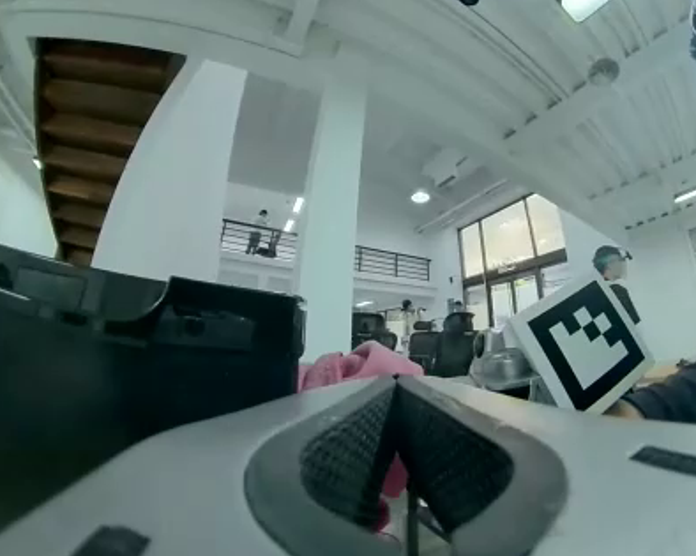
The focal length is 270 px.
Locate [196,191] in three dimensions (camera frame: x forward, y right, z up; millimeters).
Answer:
(2211, -1379, 739)

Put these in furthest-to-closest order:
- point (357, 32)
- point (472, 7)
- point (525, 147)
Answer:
point (525, 147)
point (357, 32)
point (472, 7)

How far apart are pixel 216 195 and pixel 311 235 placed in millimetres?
2820

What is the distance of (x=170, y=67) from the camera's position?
1324 millimetres

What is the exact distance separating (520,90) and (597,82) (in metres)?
0.659

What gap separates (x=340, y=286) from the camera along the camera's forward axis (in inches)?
41.57

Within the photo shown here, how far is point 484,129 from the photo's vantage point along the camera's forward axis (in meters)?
1.780

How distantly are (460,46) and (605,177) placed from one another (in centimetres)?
250.6

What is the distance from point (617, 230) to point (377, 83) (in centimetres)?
464.0

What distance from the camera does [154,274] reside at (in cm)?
156.3

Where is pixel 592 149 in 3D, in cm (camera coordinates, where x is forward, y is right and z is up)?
(176.6, 239.7, 123.7)

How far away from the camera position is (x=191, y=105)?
53.82 inches

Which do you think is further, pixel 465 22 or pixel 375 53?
pixel 375 53

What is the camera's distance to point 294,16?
1.049 meters

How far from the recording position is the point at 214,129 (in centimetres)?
211.8

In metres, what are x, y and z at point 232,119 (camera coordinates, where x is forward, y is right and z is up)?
(2.701, -1.402, 1.789)

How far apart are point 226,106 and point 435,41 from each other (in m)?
2.040

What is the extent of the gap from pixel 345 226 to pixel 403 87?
3.847 feet

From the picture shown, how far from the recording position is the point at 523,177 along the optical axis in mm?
2090

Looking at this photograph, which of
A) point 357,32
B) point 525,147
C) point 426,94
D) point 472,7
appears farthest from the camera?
point 525,147

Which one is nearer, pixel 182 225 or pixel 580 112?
pixel 580 112

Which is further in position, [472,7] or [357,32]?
[357,32]

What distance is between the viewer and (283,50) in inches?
47.84
